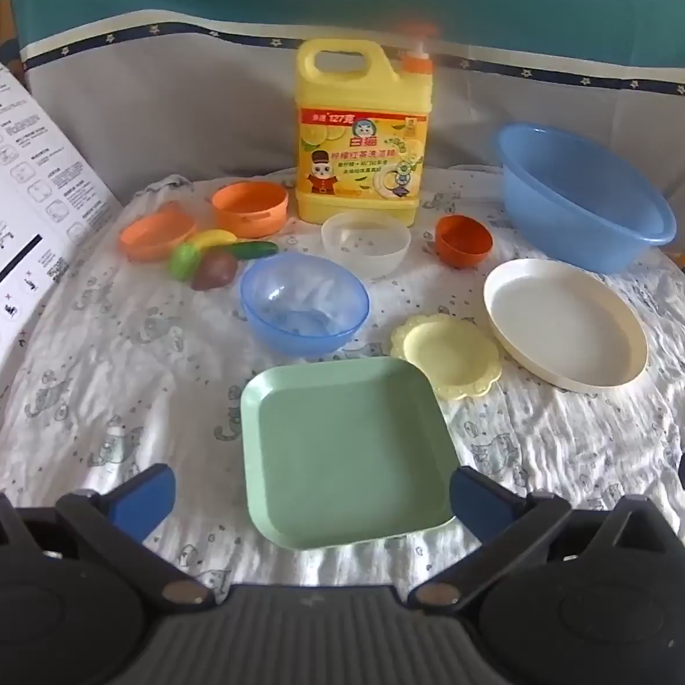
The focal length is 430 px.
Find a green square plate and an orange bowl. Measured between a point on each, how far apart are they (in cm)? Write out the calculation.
Green square plate: at (349, 448), depth ≈ 29.7 cm
Orange bowl: at (461, 239), depth ≈ 45.0 cm
Offset across the image ≈ 24.6 cm
Depth offset = 45.0 - 29.7 = 15.3 cm
Total distance = sqrt(offset across the image^2 + depth offset^2) = sqrt(24.6^2 + 15.3^2) = 29.0 cm
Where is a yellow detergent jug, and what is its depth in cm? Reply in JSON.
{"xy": [362, 121], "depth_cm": 40.6}
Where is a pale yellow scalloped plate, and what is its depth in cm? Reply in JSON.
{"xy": [458, 359], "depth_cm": 35.5}
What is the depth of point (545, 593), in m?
0.054
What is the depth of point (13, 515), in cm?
7.4
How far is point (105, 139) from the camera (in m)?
0.585
